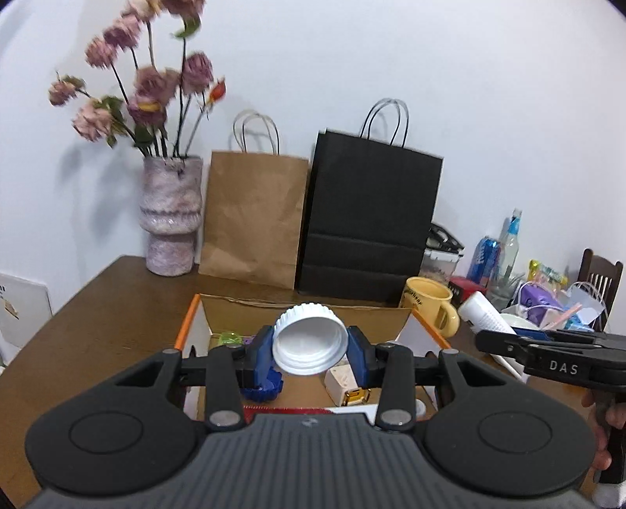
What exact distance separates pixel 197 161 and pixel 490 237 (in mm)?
777

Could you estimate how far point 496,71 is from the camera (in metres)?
0.550

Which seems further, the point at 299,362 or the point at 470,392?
the point at 299,362

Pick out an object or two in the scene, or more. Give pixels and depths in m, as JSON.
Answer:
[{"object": "white ribbed screw cap", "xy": [310, 339], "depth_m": 0.154}, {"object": "brown paper bag", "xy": [253, 219], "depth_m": 0.575}, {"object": "beige block", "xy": [341, 384], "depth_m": 0.310}, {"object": "wooden table", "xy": [110, 313], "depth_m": 0.389}, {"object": "black paper bag", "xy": [372, 219], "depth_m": 0.558}, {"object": "open cardboard box", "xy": [251, 314], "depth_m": 0.396}]

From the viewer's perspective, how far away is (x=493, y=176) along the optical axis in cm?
66.1

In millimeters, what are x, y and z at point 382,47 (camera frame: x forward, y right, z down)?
(524, 162, -489)

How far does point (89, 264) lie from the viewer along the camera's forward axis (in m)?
0.629

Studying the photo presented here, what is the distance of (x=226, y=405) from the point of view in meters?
0.065

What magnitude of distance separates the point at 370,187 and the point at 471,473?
53.8 cm

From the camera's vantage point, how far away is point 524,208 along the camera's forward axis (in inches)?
27.73

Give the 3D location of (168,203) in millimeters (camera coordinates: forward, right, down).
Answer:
(490, -266, -107)

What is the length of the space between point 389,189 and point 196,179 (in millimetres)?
375

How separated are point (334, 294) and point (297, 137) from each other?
0.343 metres

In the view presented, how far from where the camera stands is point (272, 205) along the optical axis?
57.1 cm

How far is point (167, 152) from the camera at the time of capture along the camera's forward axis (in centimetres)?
50.3

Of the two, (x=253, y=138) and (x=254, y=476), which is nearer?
(x=254, y=476)

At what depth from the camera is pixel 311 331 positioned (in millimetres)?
153

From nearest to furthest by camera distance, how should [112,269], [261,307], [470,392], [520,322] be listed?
[470,392] < [261,307] < [520,322] < [112,269]
